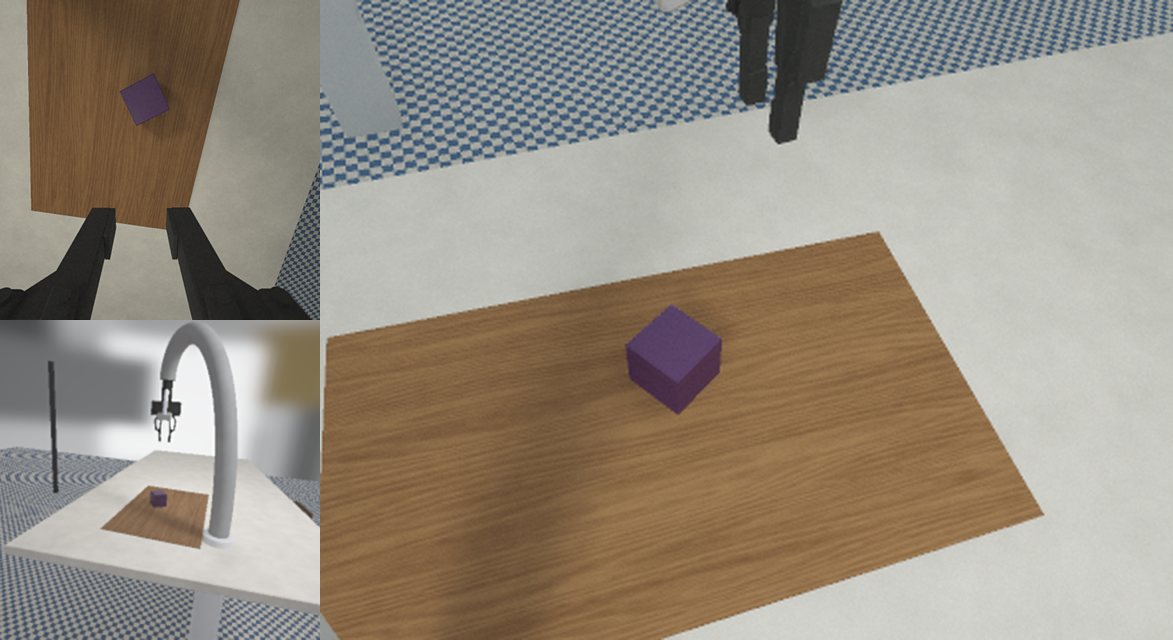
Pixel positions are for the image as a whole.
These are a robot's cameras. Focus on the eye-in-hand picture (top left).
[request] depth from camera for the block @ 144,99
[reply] 10 inches
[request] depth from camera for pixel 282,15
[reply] 12 inches
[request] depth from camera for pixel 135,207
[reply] 14 inches
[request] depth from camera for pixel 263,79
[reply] 12 inches
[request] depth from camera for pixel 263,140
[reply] 14 inches
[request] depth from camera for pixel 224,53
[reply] 12 inches
